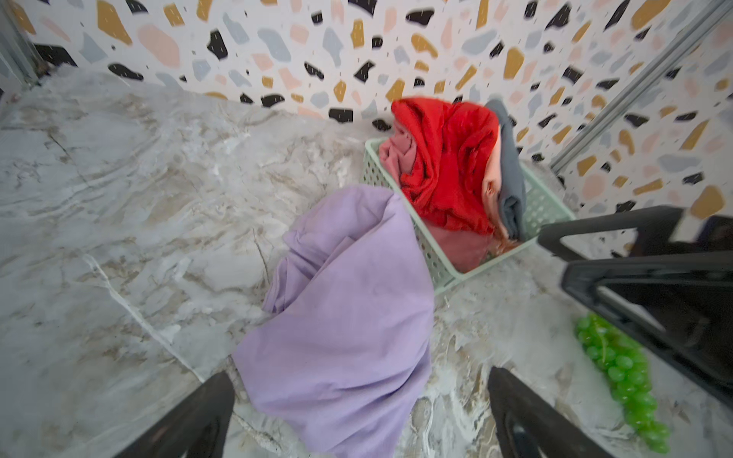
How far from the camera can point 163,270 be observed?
0.306 meters

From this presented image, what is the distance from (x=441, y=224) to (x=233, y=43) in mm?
468

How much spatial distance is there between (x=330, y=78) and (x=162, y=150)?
0.326 metres

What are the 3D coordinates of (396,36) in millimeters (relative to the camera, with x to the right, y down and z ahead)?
(64, -357, 481)

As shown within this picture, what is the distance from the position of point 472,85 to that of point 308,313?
1.898 ft

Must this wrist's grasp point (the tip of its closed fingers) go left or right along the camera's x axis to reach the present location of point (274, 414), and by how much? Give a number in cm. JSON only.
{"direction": "left", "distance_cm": 8.6}

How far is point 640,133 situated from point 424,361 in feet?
2.475

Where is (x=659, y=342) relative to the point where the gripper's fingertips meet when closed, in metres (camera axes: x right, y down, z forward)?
(0.136, -0.008, 0.023)

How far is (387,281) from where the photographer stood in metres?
0.287

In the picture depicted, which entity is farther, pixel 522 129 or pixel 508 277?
pixel 522 129

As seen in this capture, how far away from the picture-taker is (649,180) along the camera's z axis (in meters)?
0.597

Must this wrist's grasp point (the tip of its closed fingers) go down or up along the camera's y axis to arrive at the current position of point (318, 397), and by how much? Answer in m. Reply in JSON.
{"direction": "down", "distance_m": 0.103}

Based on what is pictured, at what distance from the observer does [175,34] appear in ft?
1.416

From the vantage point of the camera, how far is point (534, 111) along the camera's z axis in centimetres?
64.0

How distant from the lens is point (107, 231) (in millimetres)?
312

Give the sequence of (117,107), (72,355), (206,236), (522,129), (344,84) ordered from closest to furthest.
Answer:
(72,355) → (206,236) → (117,107) → (344,84) → (522,129)

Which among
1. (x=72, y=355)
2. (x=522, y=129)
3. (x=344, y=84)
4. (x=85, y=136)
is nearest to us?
(x=72, y=355)

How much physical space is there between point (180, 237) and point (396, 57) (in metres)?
0.485

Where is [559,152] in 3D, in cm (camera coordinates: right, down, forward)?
(58.0, -24.1, 75.2)

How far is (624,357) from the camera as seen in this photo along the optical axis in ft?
1.240

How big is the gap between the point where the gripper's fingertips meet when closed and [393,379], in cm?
23.2

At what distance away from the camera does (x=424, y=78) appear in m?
0.548

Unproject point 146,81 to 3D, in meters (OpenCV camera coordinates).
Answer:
(-0.402, -0.277, 0.480)

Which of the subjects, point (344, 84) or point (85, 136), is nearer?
point (85, 136)

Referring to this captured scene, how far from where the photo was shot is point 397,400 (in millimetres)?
291

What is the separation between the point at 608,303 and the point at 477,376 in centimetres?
26.7

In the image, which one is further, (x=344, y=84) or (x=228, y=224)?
(x=344, y=84)
